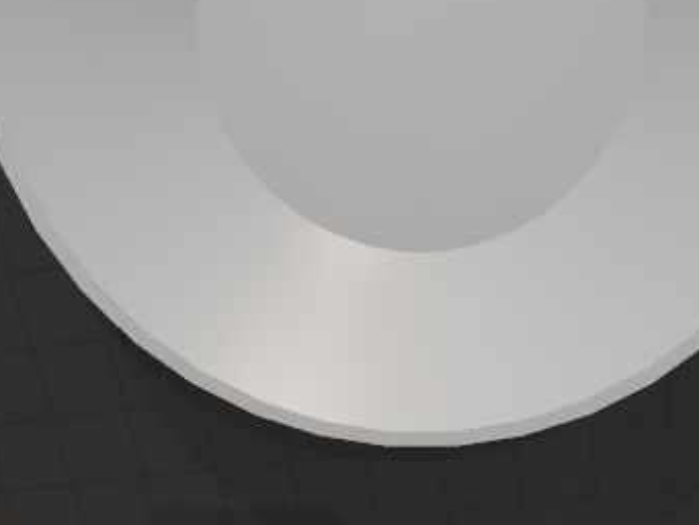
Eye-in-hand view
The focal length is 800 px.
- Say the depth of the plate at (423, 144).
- 14.8 cm.
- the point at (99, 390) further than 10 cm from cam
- Yep.
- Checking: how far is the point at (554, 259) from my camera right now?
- 14.7 cm.
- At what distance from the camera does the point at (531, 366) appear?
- 14.3 cm.
